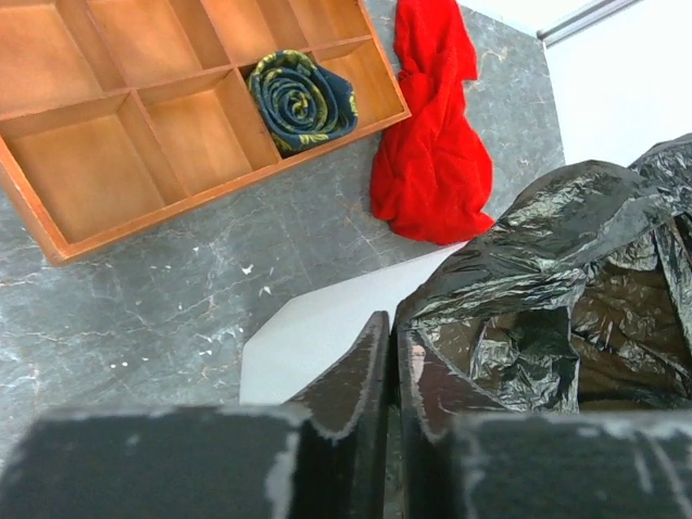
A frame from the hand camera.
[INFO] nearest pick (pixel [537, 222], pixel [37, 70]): pixel [537, 222]
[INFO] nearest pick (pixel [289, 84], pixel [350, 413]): pixel [350, 413]
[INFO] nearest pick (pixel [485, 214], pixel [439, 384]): pixel [439, 384]
